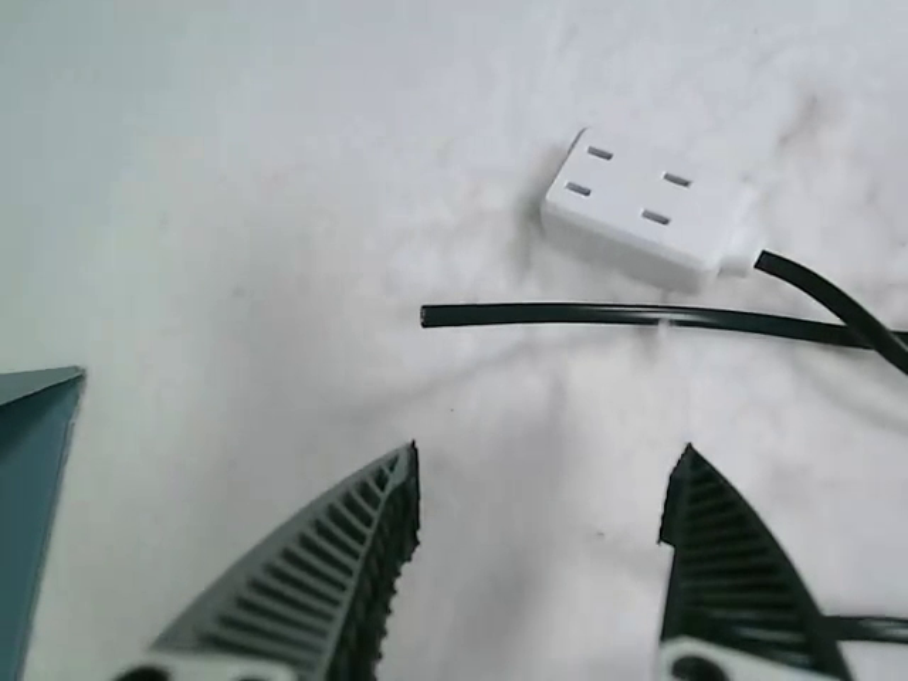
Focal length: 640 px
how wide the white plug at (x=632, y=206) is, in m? around 0.031 metres
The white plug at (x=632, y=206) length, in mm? around 53 millimetres
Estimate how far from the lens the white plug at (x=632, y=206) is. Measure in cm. around 16.0 centimetres
